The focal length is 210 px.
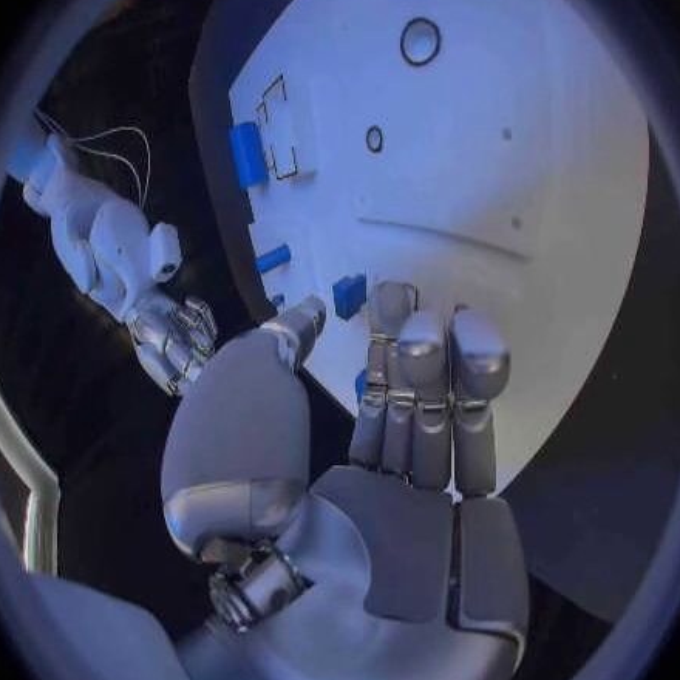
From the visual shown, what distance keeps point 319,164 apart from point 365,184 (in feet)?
0.166

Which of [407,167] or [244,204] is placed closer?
[407,167]

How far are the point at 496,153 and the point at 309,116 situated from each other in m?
0.133

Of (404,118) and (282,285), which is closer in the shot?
(404,118)

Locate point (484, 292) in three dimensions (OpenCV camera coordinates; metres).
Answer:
(0.074, -0.020, 0.093)

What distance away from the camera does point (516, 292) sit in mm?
80

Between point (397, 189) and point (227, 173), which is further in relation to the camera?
point (227, 173)

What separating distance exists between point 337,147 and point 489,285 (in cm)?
11.9

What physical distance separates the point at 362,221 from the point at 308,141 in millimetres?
70

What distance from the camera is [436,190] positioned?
9.0 cm

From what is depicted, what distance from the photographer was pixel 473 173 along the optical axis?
0.074 m

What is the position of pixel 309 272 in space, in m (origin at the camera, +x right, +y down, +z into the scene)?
(-0.030, -0.053, 0.204)

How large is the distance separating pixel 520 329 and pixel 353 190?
0.398 ft

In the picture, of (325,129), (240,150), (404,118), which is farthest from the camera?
(240,150)

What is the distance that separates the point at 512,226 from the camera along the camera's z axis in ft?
0.229

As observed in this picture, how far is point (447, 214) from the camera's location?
0.299 ft

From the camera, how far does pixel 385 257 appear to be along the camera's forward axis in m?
0.134

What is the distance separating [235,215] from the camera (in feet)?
1.046

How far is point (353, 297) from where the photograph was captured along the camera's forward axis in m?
0.147

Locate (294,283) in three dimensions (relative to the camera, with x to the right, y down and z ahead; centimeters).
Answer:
(-5.1, -5.1, 23.2)

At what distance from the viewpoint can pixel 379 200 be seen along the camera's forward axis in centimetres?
11.8

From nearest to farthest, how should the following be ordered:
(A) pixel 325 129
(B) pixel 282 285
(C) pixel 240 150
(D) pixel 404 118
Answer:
(D) pixel 404 118, (A) pixel 325 129, (C) pixel 240 150, (B) pixel 282 285

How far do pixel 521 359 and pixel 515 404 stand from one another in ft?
0.083
